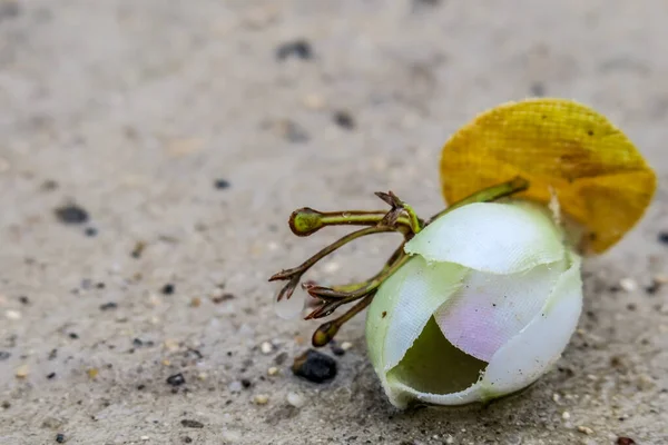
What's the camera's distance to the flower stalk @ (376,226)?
I'd estimate 15.8 cm.

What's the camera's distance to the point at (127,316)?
I'd estimate 18.8 cm.

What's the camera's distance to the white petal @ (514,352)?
I'd estimate 15.3 cm.

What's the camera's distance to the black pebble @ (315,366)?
I'd estimate 17.5 cm.

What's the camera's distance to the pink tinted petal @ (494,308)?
I'd estimate 15.5 cm.

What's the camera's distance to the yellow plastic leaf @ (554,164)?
I'd estimate 17.4 cm.

